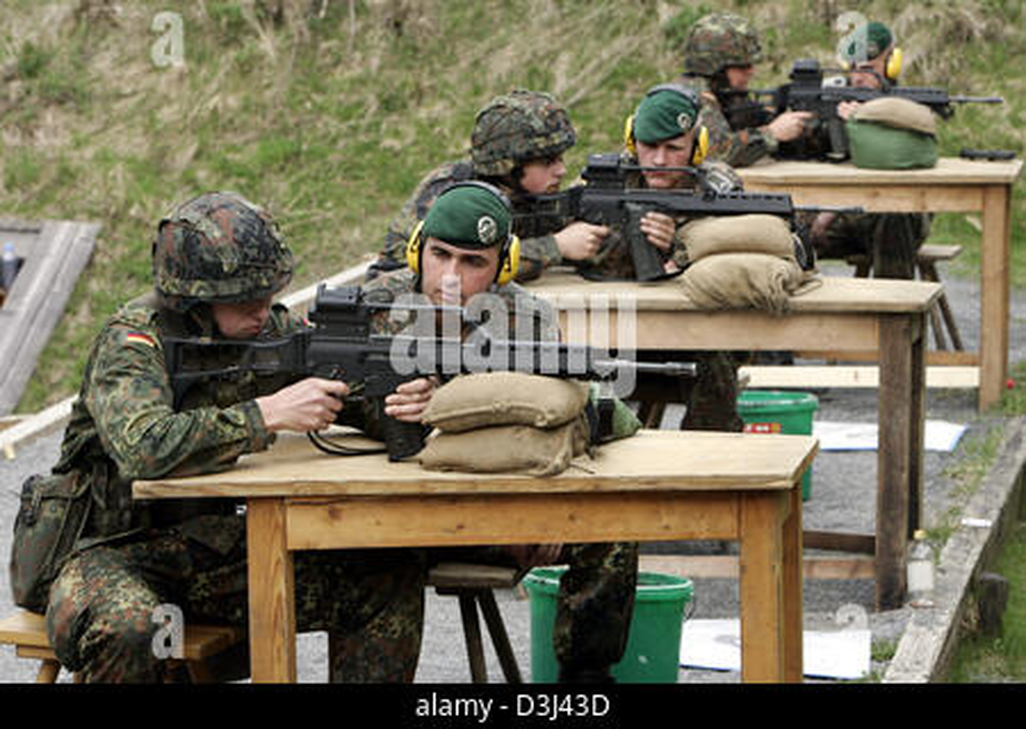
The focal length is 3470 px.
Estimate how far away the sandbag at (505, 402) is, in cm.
807.7
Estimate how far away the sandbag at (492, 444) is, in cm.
798.4
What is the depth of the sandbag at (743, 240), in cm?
1185.4
